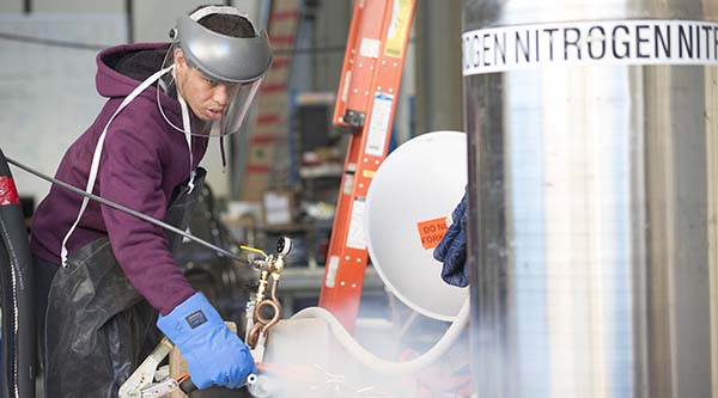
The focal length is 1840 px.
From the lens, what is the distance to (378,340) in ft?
20.7

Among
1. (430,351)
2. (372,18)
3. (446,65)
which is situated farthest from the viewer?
(446,65)

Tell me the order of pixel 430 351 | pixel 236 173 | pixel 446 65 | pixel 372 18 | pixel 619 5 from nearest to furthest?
pixel 619 5
pixel 430 351
pixel 372 18
pixel 446 65
pixel 236 173

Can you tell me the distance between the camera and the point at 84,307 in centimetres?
482

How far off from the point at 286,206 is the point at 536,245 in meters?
12.6

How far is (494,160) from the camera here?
8.98 ft

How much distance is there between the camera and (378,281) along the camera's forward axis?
11.8 metres

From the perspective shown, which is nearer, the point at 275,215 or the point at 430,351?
the point at 430,351

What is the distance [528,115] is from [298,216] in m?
12.8

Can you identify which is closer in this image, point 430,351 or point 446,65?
point 430,351

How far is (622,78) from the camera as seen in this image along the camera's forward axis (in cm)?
261

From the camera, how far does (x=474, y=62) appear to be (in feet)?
9.24

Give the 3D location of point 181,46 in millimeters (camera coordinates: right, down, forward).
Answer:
(-439, -378, 4544)

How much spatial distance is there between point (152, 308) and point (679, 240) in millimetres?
2761

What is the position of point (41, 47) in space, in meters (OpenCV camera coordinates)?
(-2.69, -1.29, 15.59)

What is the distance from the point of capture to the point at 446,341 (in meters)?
4.38

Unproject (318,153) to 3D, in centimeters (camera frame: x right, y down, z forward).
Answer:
(-43, -49, 1992)

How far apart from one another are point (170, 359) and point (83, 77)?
11189mm

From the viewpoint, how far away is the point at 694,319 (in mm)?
2707

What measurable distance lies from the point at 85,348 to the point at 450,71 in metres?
9.63

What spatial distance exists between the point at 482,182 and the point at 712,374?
448mm

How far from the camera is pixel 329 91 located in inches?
899

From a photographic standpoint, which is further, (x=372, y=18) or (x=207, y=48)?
(x=372, y=18)
